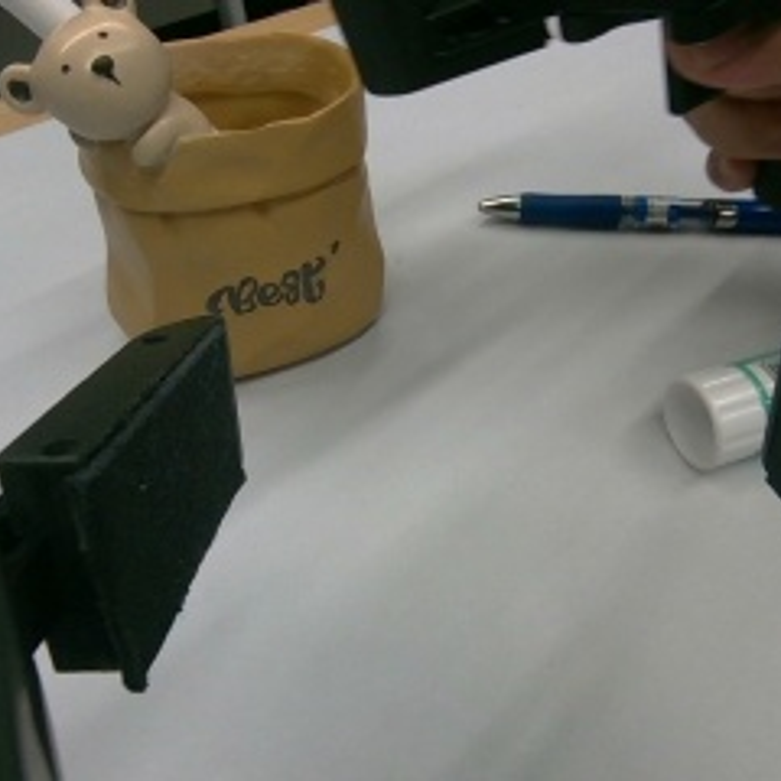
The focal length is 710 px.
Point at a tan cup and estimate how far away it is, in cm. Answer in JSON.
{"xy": [242, 242], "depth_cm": 18.2}
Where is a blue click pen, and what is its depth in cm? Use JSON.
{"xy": [597, 213], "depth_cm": 26.7}
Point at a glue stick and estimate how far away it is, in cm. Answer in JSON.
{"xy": [717, 401], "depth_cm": 17.6}
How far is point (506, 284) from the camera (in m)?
0.25
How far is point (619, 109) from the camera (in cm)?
34.6
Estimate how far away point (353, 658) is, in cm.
15.5
